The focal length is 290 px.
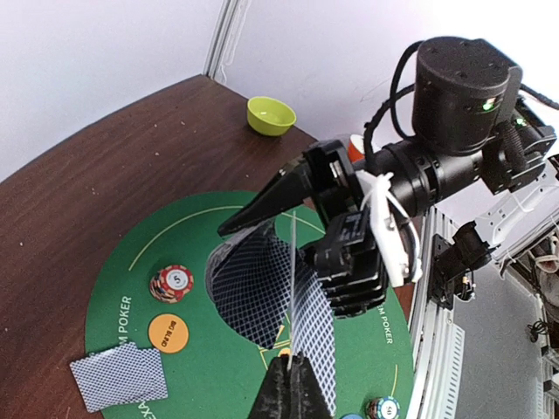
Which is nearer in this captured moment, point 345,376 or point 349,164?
point 349,164

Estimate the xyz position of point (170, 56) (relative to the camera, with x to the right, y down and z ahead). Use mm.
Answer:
(-272, -376, 575)

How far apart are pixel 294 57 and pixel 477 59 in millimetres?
620

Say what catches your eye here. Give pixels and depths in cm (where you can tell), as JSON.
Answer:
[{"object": "yellow-green bowl", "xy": [270, 114]}, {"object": "cards", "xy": [271, 266], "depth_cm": 17.8}]

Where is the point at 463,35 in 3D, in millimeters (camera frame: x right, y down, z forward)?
(375, -391, 467)

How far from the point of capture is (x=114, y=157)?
0.446 metres

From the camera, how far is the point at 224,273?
15.8cm

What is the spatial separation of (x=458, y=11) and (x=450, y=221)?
540 mm

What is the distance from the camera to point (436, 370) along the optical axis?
42.1 cm

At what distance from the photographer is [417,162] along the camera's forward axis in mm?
191

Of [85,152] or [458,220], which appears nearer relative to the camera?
[85,152]

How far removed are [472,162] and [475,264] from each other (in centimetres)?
38.8

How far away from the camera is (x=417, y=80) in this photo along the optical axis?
0.492 feet

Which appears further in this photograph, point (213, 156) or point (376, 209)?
point (213, 156)

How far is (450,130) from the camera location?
153 millimetres

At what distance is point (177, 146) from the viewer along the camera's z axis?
0.517 meters

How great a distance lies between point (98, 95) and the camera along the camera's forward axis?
0.450 metres

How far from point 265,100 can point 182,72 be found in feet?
0.781
